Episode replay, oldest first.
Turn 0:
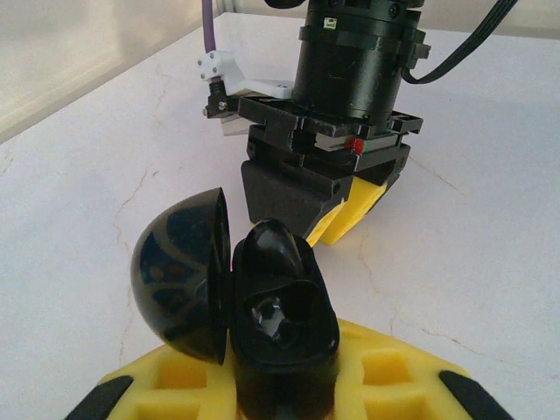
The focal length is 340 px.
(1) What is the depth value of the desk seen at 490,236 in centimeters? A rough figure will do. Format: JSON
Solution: {"result_cm": 24}
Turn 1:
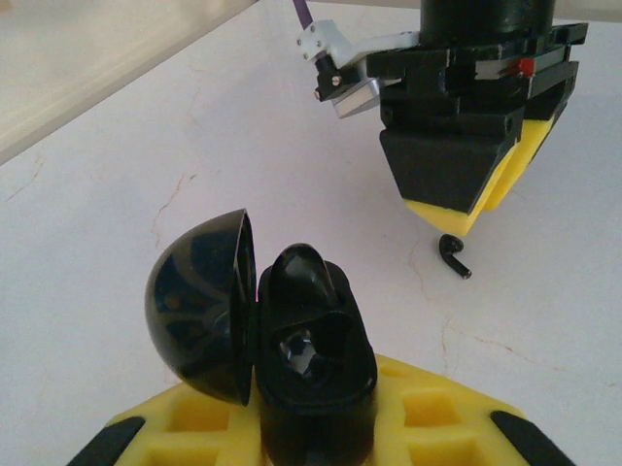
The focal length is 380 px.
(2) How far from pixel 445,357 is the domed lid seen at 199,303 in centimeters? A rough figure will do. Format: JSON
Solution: {"result_cm": 19}
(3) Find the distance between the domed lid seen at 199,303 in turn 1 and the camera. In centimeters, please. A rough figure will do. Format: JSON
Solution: {"result_cm": 6}
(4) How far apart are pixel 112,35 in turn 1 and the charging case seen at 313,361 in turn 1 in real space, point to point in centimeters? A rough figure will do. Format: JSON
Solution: {"result_cm": 58}
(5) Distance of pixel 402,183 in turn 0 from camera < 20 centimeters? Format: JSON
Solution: {"result": false}
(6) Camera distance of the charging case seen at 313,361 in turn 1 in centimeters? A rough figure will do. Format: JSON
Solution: {"result_cm": 7}
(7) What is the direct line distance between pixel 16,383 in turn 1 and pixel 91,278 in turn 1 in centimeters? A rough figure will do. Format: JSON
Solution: {"result_cm": 8}
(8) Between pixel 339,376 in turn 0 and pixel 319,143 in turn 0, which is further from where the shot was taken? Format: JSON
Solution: {"result": "pixel 319,143 in turn 0"}
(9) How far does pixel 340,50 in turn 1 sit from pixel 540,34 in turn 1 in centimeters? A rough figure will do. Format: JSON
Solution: {"result_cm": 10}
